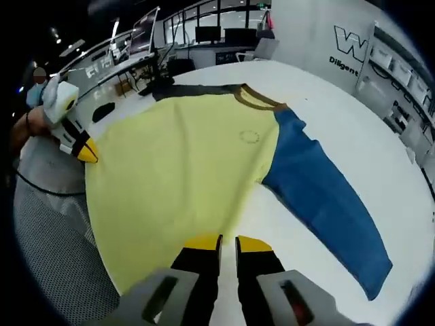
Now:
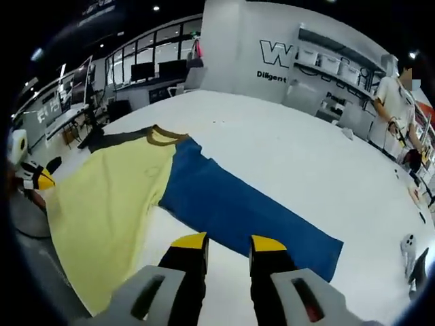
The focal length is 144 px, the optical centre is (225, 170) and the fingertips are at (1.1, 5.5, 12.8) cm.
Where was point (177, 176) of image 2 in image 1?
[283, 151]
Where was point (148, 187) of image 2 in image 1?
[248, 156]
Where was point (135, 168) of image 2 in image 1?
[226, 128]
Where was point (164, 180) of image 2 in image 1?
[270, 154]
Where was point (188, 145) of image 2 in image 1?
[291, 117]
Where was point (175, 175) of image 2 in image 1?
[281, 150]
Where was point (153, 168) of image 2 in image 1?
[248, 132]
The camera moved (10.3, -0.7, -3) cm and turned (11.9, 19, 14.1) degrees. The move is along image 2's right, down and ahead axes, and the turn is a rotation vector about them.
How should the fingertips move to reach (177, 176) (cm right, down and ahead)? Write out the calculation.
Match in image 1: (283, 151)
Lens distortion: too large to triangulate
Depth ~ 26.0 cm
Right of the camera ~ -9.2 cm
Down from the camera ~ 1.2 cm
Offset = (right, down, depth) - fingertips = (-9.2, 1.2, 26.0) - (1.1, 5.5, 12.8) = (-10.3, -4.3, 13.2) cm
If I closed now, would that point be between the fingertips? no
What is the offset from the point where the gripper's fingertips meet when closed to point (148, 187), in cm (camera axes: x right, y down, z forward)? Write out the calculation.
Match in image 1: (248, 156)
Lens distortion: too large to triangulate
Depth ~ 23.2 cm
Right of the camera ~ -14.0 cm
Down from the camera ~ 3.2 cm
Offset = (right, down, depth) - fingertips = (-14.0, 3.2, 23.2) - (1.1, 5.5, 12.8) = (-15.1, -2.3, 10.4) cm
If I closed now, would that point be between the fingertips? no
